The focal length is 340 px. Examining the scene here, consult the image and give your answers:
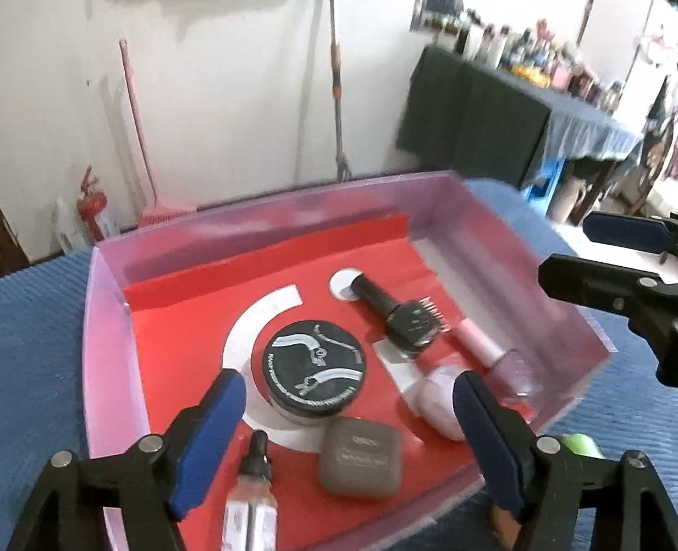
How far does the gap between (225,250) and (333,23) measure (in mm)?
1084

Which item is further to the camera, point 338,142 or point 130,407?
point 338,142

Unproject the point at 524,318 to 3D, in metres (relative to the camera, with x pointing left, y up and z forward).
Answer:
(-0.158, -0.036, 0.259)

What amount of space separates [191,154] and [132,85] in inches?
15.69

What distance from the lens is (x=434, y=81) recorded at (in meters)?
1.194

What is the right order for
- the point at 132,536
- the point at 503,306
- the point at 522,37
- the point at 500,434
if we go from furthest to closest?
1. the point at 522,37
2. the point at 503,306
3. the point at 500,434
4. the point at 132,536

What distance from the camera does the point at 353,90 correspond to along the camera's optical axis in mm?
1244

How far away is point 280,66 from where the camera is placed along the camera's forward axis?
105.1 cm

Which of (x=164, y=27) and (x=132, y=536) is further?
(x=164, y=27)

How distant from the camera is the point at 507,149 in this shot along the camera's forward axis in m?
1.001

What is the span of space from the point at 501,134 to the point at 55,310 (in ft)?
4.061

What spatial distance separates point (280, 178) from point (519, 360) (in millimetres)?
1358

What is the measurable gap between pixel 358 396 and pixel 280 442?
2.43 inches

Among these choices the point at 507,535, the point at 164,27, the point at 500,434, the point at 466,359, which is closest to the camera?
the point at 500,434

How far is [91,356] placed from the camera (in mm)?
147

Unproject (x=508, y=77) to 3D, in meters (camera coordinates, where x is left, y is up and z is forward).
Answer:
(-0.621, 0.740, 0.988)

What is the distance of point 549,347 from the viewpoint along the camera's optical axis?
237 mm

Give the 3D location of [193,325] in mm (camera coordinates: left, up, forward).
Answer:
(110, -37, 239)

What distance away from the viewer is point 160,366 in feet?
0.701

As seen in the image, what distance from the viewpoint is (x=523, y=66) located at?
1.129m

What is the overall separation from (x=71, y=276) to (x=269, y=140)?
45.01 inches

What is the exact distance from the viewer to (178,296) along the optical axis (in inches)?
9.70

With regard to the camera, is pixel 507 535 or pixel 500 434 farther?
pixel 507 535
